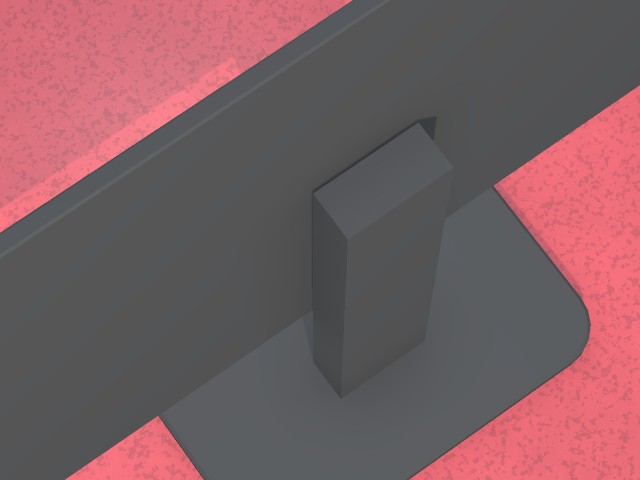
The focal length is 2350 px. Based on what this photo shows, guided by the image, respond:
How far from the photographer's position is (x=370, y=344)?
1.175 meters

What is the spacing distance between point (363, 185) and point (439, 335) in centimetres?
27.4

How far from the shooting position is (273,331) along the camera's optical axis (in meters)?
1.146

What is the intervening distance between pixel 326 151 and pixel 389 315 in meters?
0.207

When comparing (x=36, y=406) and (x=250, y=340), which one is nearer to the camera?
(x=36, y=406)

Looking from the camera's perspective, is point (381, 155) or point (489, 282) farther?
point (489, 282)

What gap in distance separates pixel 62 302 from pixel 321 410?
352mm

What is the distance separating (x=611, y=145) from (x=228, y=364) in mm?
277

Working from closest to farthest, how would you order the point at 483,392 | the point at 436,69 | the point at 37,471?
the point at 436,69
the point at 37,471
the point at 483,392

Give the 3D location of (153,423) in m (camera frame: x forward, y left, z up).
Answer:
(1.245, 0.088, -0.097)

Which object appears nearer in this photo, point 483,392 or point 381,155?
point 381,155

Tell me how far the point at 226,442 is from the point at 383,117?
0.316 meters

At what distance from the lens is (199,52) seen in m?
1.311

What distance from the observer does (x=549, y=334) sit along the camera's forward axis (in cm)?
125.0

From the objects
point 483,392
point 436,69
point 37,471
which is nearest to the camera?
point 436,69

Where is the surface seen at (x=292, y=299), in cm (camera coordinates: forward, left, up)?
(111.8, 1.3, -2.8)

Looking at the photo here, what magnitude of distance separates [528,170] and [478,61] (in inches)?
12.22

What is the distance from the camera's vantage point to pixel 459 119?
1040 millimetres

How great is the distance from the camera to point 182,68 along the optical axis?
4.291 ft

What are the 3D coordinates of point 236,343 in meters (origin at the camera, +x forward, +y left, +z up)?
(1.121, 0.040, -0.049)

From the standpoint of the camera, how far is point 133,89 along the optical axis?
130.4 cm

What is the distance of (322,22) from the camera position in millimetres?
849

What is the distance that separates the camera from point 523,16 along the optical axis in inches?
38.27
